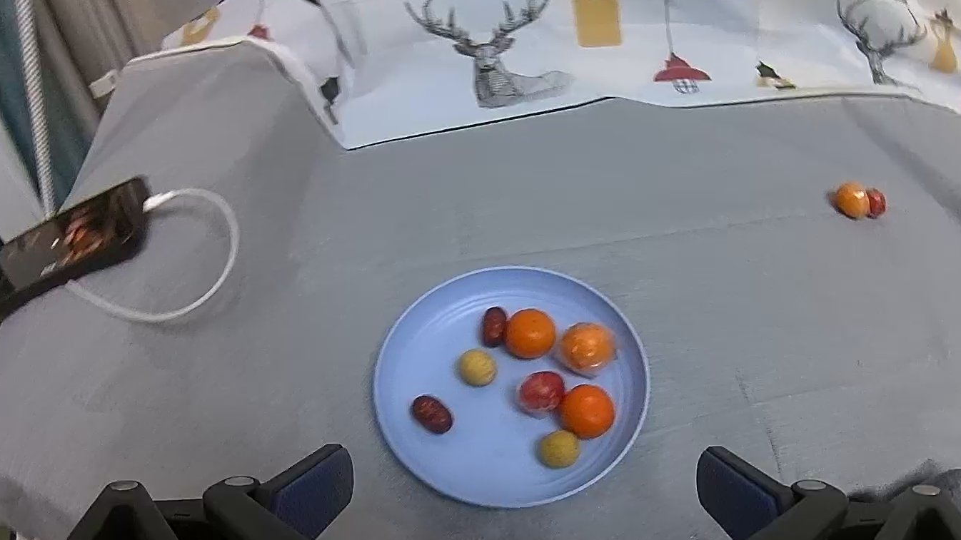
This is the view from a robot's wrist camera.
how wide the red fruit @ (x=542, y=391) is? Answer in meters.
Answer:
Roughly 0.032 m.
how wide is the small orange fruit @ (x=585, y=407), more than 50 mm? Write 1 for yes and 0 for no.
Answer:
0
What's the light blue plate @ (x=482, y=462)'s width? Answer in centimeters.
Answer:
Probably around 19.5 cm.
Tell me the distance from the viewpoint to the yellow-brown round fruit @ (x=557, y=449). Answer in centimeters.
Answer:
34.5 cm or so.
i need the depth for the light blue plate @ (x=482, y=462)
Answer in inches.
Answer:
It's 14.0 in away.
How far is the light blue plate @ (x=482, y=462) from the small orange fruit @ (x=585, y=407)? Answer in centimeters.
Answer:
That's roughly 8.0 cm.
